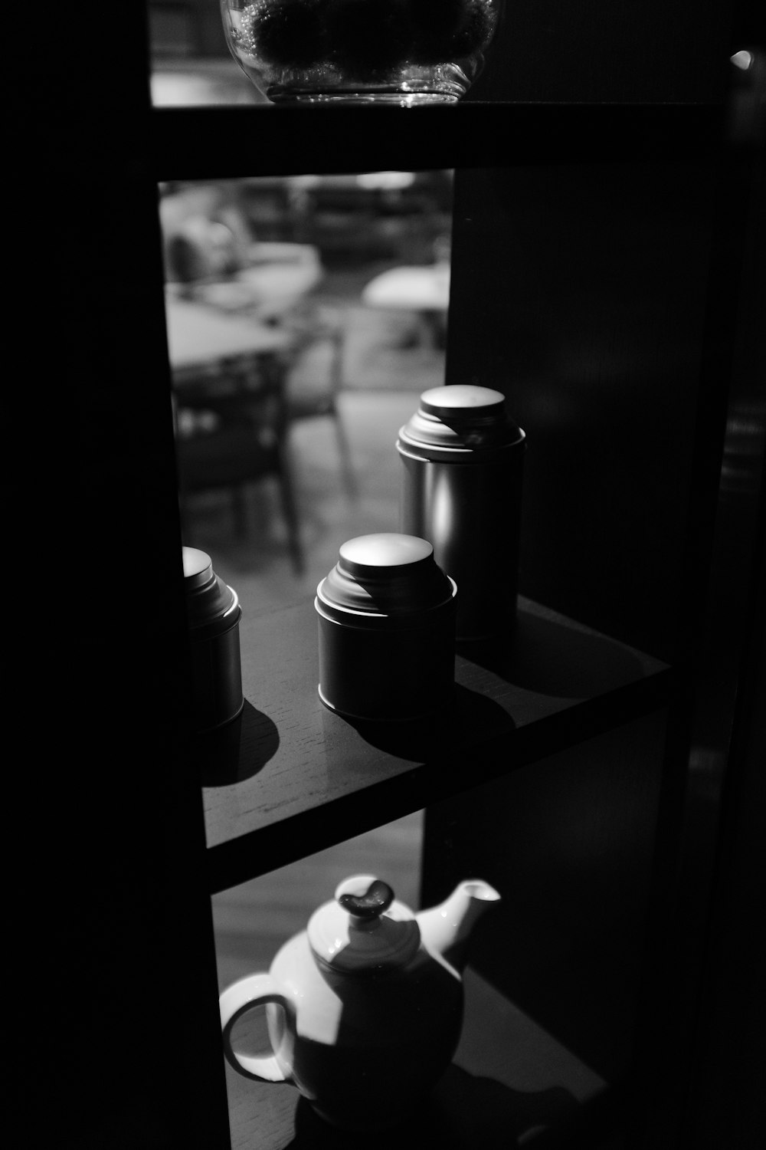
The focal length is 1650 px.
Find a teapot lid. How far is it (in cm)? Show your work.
Position in the image: (363, 929)
Endpoints: (308, 929), (419, 929)
Size in the image = 419 - 308 = 111 px
Physical size ≈ 7.5 cm
Distance from the camera = focal length * physical size / size in the image = 1650 * 7.5 / 111 = 111.5 cm
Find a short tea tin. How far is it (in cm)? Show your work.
Position in the image: (386, 629)
Endpoints: (384, 721), (386, 533)
Size in the image = sqrt((386 - 384)^2 + (721 - 533)^2) = 188 px
Physical size ≈ 11.1 cm
Distance from the camera = focal length * physical size / size in the image = 1650 * 11.1 / 188 = 97.4 cm
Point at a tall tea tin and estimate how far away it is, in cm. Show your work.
Position in the image: (467, 497)
Endpoints: (449, 386), (486, 637)
Size in the image = sqrt((486 - 449)^2 + (637 - 386)^2) = 254 px
Physical size ≈ 16.2 cm
Distance from the camera = focal length * physical size / size in the image = 1650 * 16.2 / 254 = 105.2 cm
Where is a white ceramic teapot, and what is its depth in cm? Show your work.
Position in the image: (363, 1003)
Endpoints: (289, 1083), (476, 881)
Size in the image = sqrt((476 - 289)^2 + (1083 - 881)^2) = 275 px
Physical size ≈ 18.3 cm
Distance from the camera = focal length * physical size / size in the image = 1650 * 18.3 / 275 = 109.8 cm
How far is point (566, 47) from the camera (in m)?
1.028
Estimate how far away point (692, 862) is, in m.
1.076
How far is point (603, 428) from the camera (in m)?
1.077
